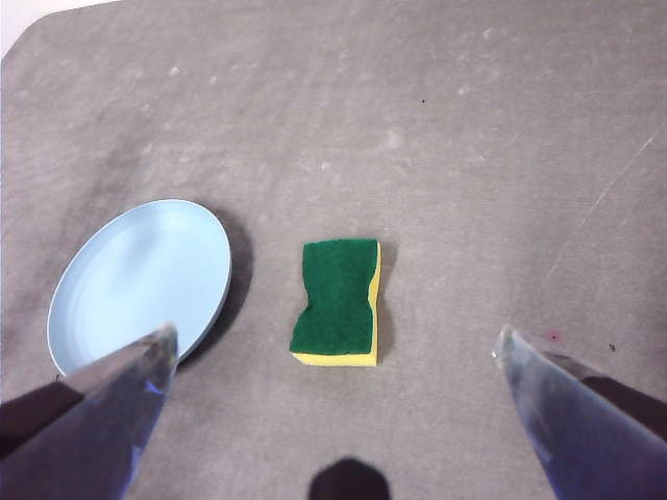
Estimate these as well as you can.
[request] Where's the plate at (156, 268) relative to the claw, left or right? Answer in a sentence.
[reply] To center on the plate, the arm must translate left.
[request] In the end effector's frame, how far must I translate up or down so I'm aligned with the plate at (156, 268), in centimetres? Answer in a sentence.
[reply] The up/down offset of the plate at (156, 268) from the tool axis, in gripper coordinates, is 12.4 cm down.
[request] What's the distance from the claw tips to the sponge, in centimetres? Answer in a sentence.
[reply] The straight-line distance between the gripper tips and the sponge is 23.1 cm.
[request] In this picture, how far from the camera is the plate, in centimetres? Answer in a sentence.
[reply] The camera sees the plate at a depth of 49.0 cm.
